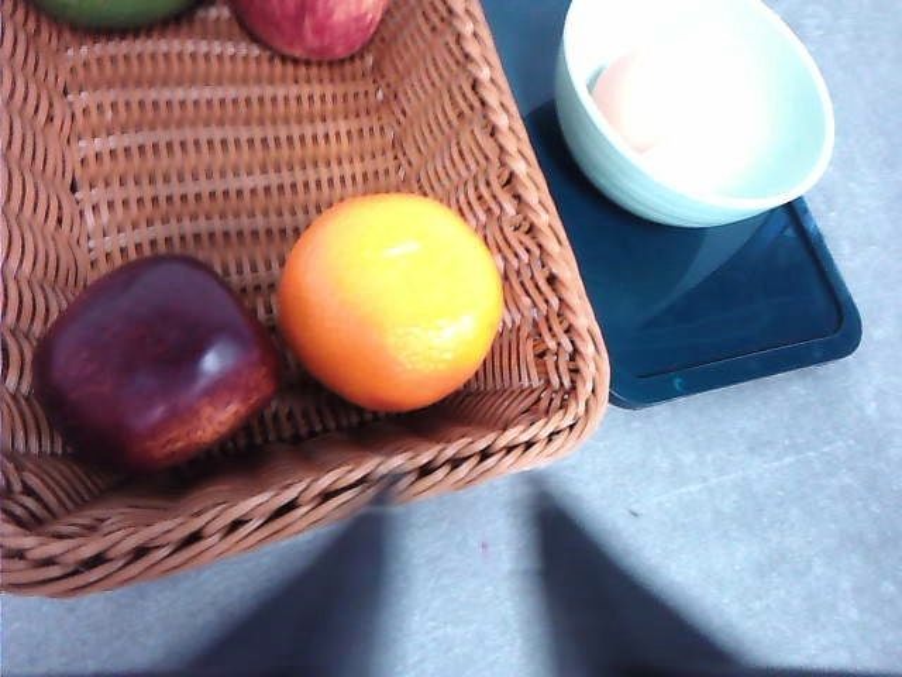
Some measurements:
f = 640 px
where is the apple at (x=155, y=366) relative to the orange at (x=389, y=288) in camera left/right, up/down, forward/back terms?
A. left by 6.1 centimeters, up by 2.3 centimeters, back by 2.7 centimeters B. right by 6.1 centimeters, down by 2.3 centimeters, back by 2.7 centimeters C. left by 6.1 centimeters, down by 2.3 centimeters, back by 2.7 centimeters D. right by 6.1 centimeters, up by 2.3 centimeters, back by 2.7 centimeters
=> C
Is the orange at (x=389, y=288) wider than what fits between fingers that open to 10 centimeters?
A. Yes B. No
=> B
